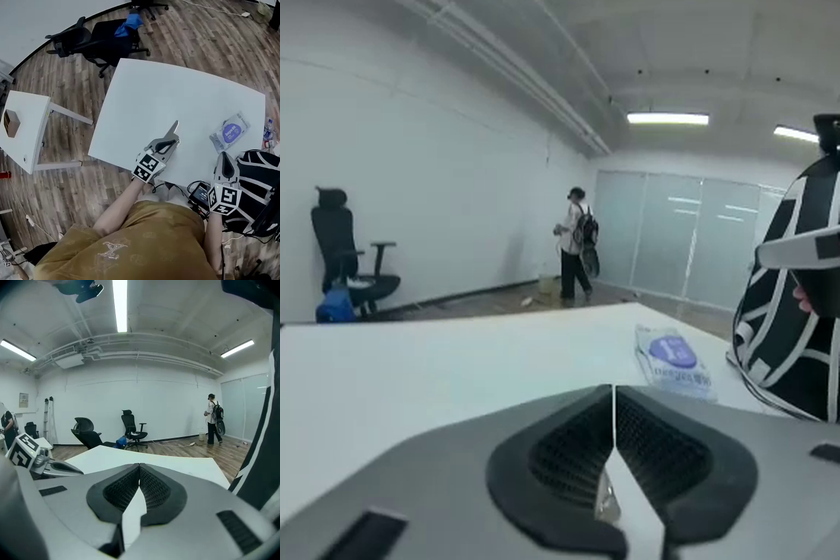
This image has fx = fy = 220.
Question: what depth is the spot at (790, 165) at
Reply in plain English.
Answer: The camera is separated from the spot at (790, 165) by 233.4 centimetres.

Question: What's the z-distance of the spot at (609, 362) from the camera? Reply in plain English.
Answer: The distance from the camera to the spot at (609, 362) is 35.5 centimetres.

Question: At what distance from the camera does the spot at (499, 338) appear? Reply in plain English.
Answer: The camera sees the spot at (499, 338) at a depth of 42.9 centimetres.

